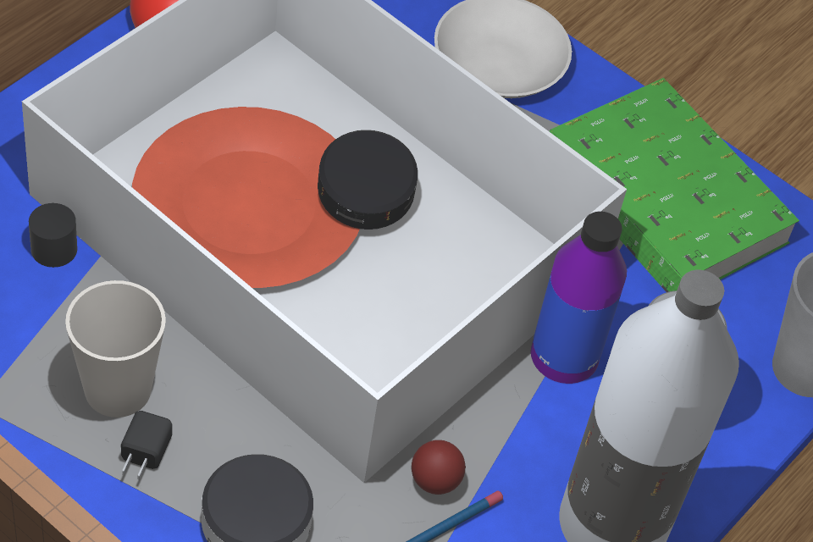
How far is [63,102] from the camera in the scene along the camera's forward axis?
1.598 metres

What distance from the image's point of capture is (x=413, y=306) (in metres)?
1.620

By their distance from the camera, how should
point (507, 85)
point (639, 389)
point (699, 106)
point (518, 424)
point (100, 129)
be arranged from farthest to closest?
point (699, 106), point (507, 85), point (100, 129), point (518, 424), point (639, 389)

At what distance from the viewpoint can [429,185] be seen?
170.3cm

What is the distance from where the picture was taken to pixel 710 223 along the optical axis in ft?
5.479

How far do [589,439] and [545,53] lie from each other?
0.516m

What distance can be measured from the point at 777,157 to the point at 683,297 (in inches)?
70.73

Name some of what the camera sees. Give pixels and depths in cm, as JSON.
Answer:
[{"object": "cup", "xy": [116, 333], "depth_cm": 152.8}, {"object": "bowl", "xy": [506, 45], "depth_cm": 181.6}]

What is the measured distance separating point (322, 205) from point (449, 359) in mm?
245

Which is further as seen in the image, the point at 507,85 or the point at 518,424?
the point at 507,85

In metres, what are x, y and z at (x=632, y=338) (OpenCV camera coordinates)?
(0.155, 0.046, 1.317)

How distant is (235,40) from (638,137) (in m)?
0.378

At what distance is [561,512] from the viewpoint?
150.4 centimetres

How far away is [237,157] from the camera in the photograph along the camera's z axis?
5.557 feet

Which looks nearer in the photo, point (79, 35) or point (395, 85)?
point (395, 85)

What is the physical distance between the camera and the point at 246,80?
69.16 inches

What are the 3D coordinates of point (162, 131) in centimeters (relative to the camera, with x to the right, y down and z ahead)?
(-21.8, -12.5, 170.9)

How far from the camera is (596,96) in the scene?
179.5cm
